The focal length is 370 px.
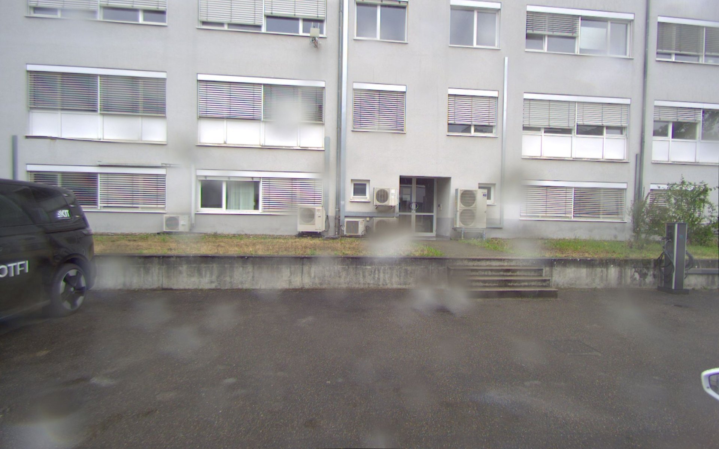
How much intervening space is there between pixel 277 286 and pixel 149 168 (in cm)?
786

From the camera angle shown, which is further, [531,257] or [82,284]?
[531,257]

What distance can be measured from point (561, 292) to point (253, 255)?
643 cm

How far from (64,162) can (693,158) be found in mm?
22980

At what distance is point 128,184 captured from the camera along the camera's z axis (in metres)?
14.0

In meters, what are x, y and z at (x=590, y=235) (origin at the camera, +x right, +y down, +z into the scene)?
(7.80, 0.29, 12.61)

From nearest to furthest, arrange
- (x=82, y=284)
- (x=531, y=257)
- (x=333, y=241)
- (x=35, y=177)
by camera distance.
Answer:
(x=82, y=284) < (x=531, y=257) < (x=333, y=241) < (x=35, y=177)

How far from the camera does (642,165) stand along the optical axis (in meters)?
14.2

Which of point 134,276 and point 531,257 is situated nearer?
point 134,276

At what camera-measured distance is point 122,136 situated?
1226 cm

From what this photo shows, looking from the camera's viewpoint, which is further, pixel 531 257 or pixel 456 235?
pixel 456 235

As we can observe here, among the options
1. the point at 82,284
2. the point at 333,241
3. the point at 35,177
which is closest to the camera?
the point at 82,284

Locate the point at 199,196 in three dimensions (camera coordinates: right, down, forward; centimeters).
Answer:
(-560, -100, 1263)

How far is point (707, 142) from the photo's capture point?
14635 mm

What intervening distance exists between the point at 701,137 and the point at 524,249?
14.6 meters

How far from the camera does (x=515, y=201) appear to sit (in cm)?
1370

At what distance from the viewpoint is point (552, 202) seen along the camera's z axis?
1395cm

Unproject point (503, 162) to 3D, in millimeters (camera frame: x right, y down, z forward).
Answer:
(5217, -2304, 13585)

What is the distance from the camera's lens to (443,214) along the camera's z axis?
13894 mm

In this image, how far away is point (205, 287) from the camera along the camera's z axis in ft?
23.8

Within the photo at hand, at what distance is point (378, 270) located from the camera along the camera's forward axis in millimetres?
7706

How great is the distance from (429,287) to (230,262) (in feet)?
13.4

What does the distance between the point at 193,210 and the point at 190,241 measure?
3.78m
